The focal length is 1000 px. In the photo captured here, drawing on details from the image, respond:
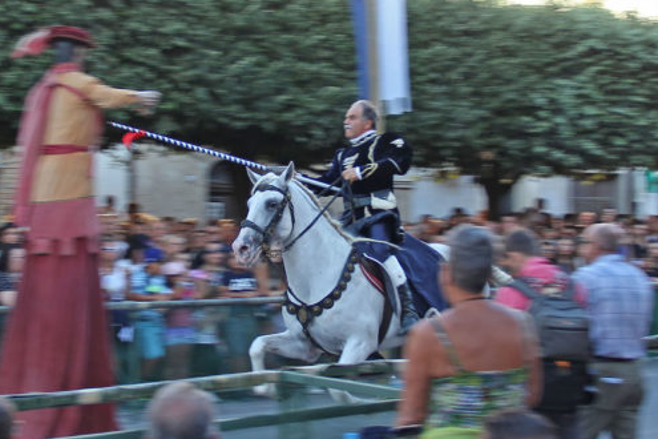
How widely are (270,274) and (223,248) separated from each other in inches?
76.1

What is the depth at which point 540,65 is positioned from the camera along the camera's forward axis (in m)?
16.4

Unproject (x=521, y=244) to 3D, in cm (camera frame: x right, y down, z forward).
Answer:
(102, 13, 528)

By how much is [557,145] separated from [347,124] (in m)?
9.19

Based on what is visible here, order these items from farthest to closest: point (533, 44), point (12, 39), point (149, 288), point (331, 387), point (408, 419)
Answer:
1. point (533, 44)
2. point (12, 39)
3. point (149, 288)
4. point (331, 387)
5. point (408, 419)

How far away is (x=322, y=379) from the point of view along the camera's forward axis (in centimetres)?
445

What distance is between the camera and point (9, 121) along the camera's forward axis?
13.1 meters

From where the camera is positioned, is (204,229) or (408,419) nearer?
(408,419)

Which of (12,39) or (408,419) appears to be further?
(12,39)

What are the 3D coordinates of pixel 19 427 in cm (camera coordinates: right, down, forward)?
(-112, 75, 362)

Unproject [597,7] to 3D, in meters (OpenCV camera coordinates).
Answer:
(4.75, -3.75, 17.56)

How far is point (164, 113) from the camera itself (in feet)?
44.5

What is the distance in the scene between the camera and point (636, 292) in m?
5.77

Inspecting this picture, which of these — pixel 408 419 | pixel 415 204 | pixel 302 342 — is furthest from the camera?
pixel 415 204

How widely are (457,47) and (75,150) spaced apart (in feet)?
35.0

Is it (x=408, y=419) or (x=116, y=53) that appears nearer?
(x=408, y=419)

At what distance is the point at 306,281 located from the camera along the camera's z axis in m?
7.65

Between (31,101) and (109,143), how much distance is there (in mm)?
8526

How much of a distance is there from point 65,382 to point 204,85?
27.1 ft

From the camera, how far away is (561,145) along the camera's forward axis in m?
16.5

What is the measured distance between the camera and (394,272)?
7.87 meters

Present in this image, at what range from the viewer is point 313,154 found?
15083mm

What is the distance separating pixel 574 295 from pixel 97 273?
9.14 ft
